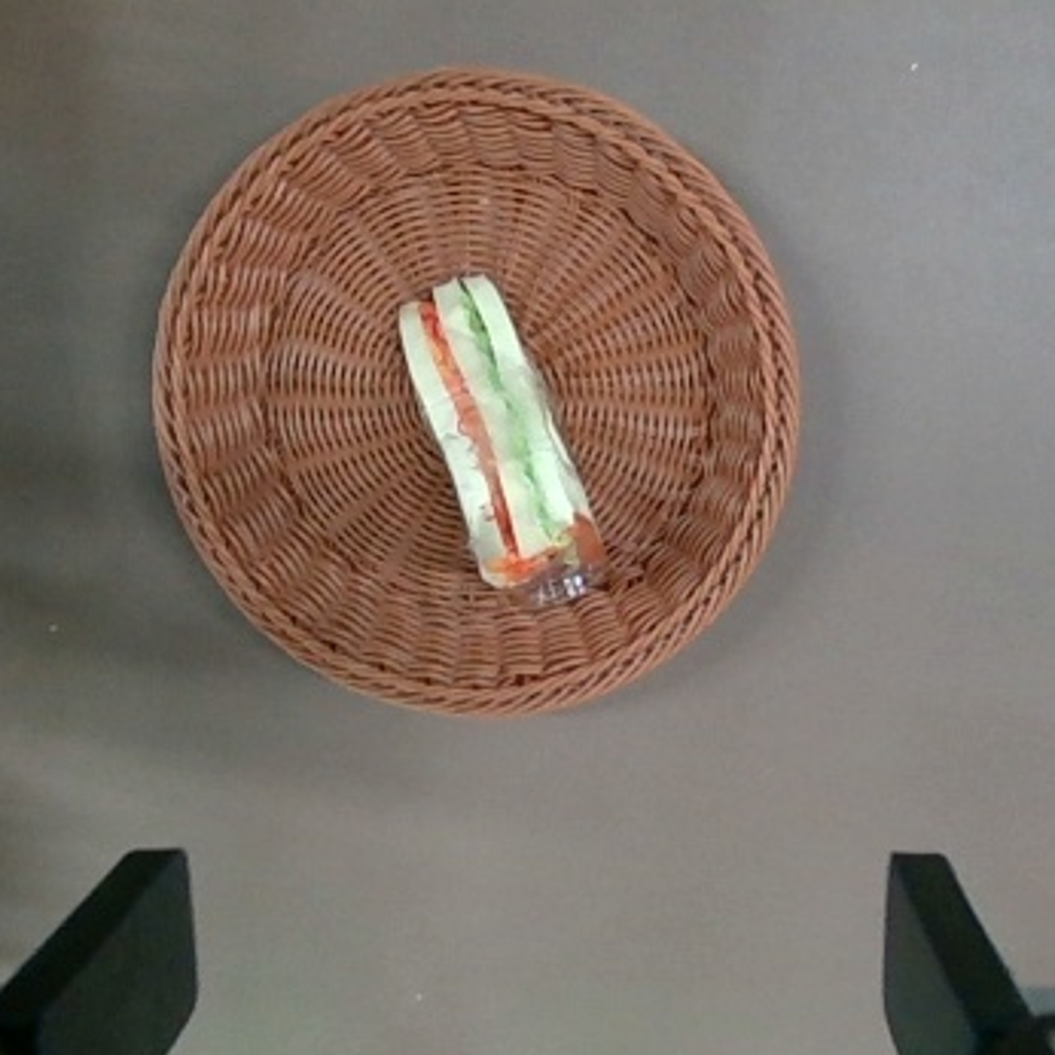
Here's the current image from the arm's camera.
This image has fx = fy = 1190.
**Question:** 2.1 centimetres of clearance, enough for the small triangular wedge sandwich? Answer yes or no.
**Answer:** No.

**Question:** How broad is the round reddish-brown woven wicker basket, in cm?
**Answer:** 29.5

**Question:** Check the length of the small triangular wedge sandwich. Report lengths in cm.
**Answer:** 16.3

